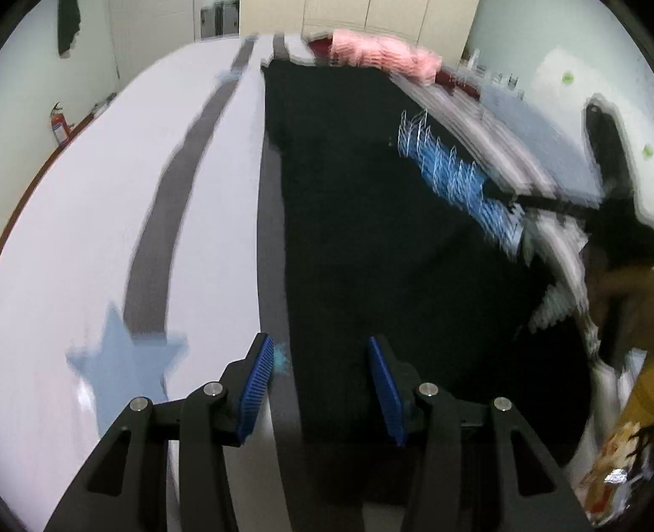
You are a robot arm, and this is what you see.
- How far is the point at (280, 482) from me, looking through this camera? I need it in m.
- 0.092 meters from the camera.
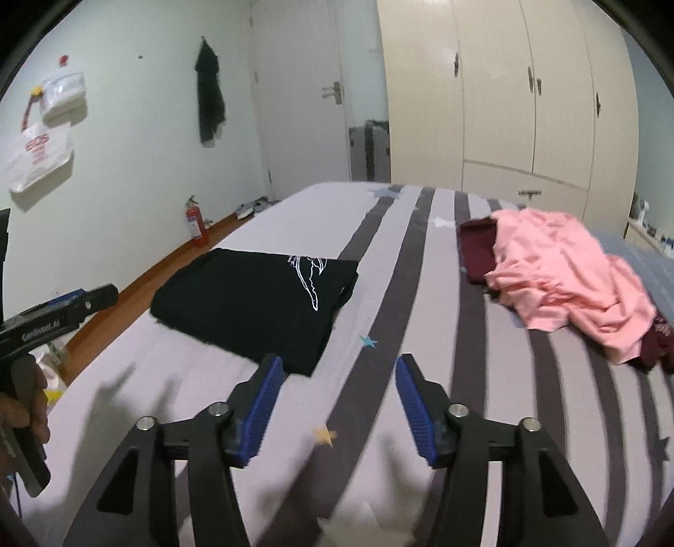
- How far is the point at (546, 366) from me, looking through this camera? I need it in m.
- 0.219 meters from the camera.
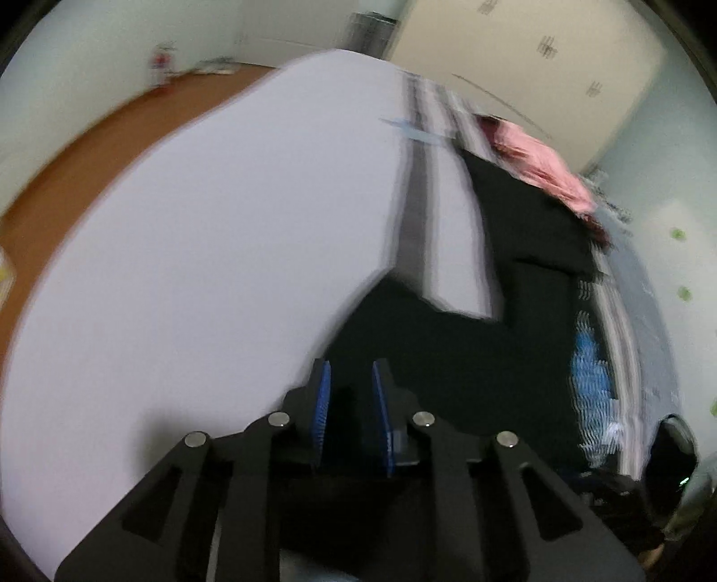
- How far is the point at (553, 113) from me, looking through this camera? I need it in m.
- 1.114 meters from the camera.
